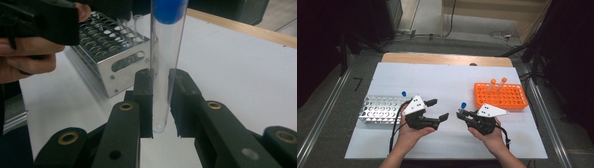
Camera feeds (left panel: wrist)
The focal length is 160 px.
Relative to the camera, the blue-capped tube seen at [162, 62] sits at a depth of 6.7 cm.
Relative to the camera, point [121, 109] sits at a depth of 7.2 cm.
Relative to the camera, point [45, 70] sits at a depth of 18.0 cm.
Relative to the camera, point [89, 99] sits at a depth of 28.1 cm.
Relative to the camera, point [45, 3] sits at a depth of 12.0 cm.
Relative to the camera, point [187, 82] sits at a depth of 8.7 cm.
